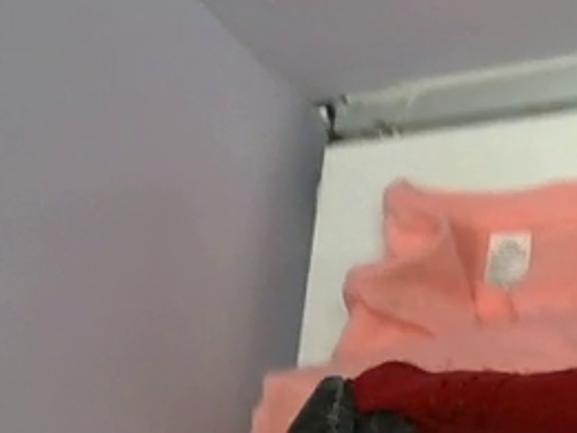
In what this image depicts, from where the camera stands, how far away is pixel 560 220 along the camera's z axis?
0.463 meters

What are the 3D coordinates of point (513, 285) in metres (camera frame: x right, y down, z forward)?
(0.122, 0.037, 0.459)

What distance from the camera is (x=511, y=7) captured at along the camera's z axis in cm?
49.4

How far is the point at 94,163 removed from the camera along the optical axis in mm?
448

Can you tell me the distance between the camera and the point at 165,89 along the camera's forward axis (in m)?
0.499

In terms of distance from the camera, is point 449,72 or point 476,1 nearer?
point 476,1

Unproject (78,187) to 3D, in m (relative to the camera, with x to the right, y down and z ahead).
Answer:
(-0.099, -0.013, 0.438)

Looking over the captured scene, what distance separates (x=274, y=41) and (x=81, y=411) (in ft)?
0.860

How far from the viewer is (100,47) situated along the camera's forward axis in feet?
1.516

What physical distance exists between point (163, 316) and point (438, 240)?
15.3cm

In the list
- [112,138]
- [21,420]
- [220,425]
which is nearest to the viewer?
[21,420]

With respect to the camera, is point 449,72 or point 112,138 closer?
point 112,138

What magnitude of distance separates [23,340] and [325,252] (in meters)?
0.206

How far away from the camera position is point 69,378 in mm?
420

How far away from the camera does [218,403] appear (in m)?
0.507

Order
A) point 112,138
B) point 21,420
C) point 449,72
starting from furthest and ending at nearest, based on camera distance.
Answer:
point 449,72 → point 112,138 → point 21,420

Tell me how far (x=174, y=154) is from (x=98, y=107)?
5.8cm

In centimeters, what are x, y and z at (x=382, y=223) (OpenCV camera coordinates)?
(5.8, 0.5, 53.2)

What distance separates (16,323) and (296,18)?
24.9 centimetres

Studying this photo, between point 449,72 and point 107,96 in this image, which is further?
point 449,72

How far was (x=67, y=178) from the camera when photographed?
433 millimetres

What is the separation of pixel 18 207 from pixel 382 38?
246mm

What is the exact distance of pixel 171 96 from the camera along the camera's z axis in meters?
0.504
